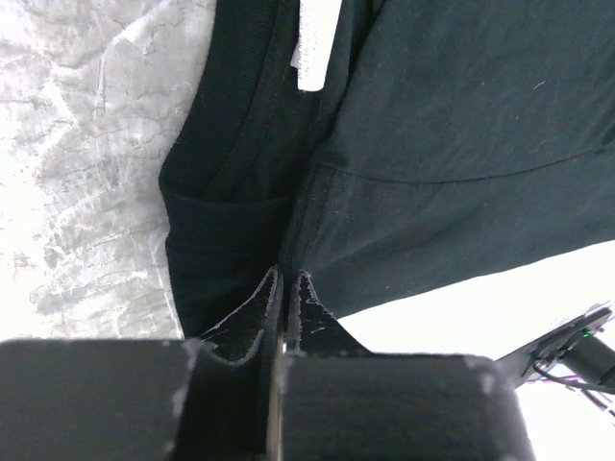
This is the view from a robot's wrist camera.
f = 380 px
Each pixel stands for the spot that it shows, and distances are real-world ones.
Q: What's the spatial distance between the point at column 28, row 82 and the point at column 409, row 202?
A: They're about 16.6 cm apart.
Q: What is the direct line distance between the point at column 500, row 237 and the point at column 31, row 205?
A: Estimated: 27.8 cm.
Q: For this image, determine the depth of the point at column 198, row 160.
A: Approximately 13.3 cm.
Q: How far does the camera sit from the point at column 28, row 82?
A: It's 10.0 cm away.
Q: How far back from the lens is the point at column 18, row 27?
A: 9.3 cm.
Q: what depth is the point at column 500, row 237 at
A: About 27.5 cm.
Q: does the point at column 31, row 205 exceed 20 cm in distance from the camera
True or false?
A: false
